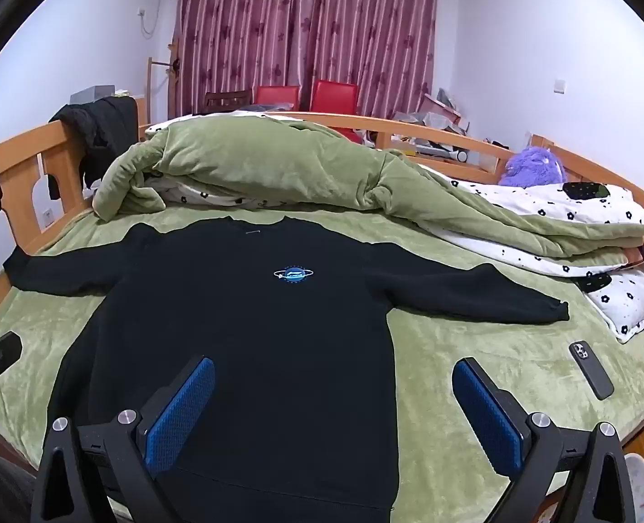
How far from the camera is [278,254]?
22.82 inches

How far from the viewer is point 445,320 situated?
1.473ft

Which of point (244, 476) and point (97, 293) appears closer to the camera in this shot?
point (244, 476)

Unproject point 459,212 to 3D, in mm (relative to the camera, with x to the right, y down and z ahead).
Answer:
(367, -136, 684)

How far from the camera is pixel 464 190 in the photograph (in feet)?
2.533

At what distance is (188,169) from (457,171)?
1.235 metres

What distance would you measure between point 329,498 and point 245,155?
0.759m

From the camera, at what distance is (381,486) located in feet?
0.697

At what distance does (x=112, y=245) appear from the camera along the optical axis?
0.581m

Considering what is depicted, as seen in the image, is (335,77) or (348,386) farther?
(335,77)

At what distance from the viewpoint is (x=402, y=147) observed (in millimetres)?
1720

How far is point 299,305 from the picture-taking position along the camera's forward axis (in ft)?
1.496

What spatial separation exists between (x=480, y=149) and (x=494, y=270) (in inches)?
34.34

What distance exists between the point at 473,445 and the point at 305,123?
95.8 centimetres

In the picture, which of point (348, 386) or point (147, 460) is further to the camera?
point (348, 386)

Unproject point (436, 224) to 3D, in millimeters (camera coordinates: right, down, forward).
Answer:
(313, -104, 719)

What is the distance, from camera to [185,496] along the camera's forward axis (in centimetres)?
18.1

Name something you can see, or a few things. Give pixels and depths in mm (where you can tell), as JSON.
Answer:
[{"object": "small blue badge", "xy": [293, 273], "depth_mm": 527}, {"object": "bare bed cover", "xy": [465, 346], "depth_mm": 396}, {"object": "phone", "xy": [590, 370]}]
